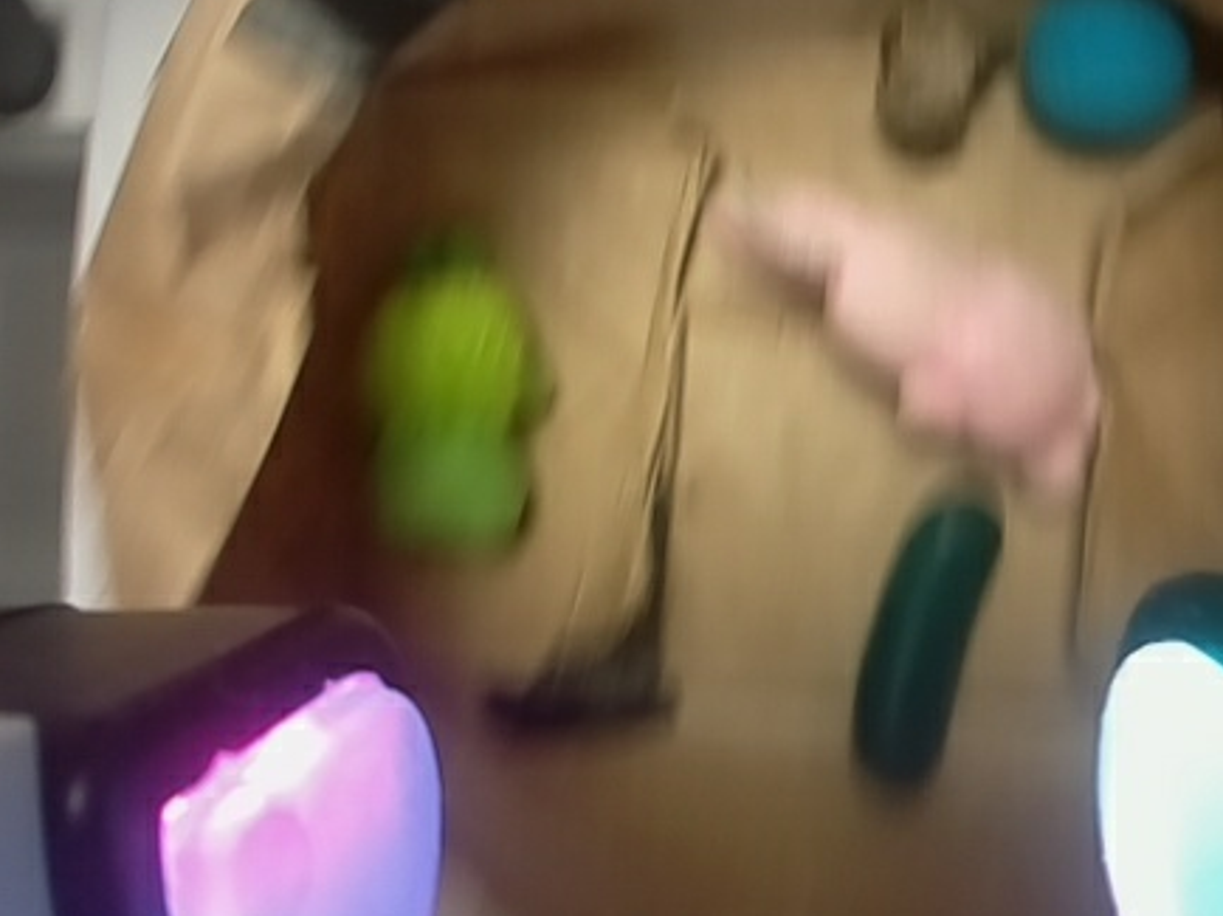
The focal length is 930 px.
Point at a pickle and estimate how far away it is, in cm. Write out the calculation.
Position in the image: (922, 641)
Edges: (879, 780), (963, 497)
Size in the image = sqrt((963 - 879)^2 + (780 - 497)^2) = 295 px
Real size ≈ 7.1 cm
Distance from the camera = focal length * real size / size in the image = 930 * 7.1 / 295 = 22.4 cm
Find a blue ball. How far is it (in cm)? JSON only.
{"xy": [1106, 66], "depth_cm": 21.6}
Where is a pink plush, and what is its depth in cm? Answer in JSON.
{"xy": [934, 339], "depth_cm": 20.4}
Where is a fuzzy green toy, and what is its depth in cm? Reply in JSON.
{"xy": [449, 404], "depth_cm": 21.7}
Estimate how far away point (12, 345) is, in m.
0.292
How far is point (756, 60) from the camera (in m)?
0.250
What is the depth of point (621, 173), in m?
0.248
